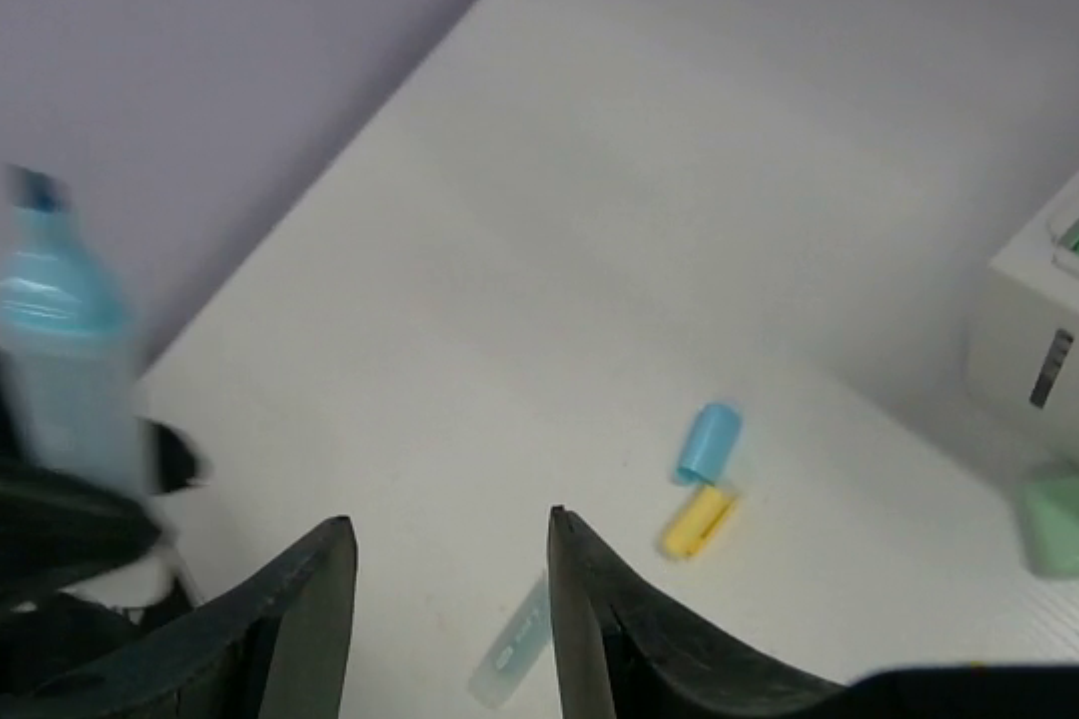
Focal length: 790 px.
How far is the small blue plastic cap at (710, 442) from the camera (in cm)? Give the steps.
Actual span ≈ 4.2 cm
Edge pixels: (694, 481), (726, 405)
Apparent span = √((726 - 694)² + (481 - 405)²) = 82 px
Distance = focal length × actual span / apparent span = 790 × 4.2 / 82 = 40.5 cm
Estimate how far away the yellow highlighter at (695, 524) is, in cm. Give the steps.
Actual span ≈ 4.3 cm
Edge pixels: (670, 555), (724, 490)
Apparent span = √((724 - 670)² + (555 - 490)²) = 85 px
Distance = focal length × actual span / apparent span = 790 × 4.3 / 85 = 40.0 cm
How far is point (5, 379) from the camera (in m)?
0.16
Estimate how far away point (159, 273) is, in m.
0.64
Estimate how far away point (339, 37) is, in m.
0.60
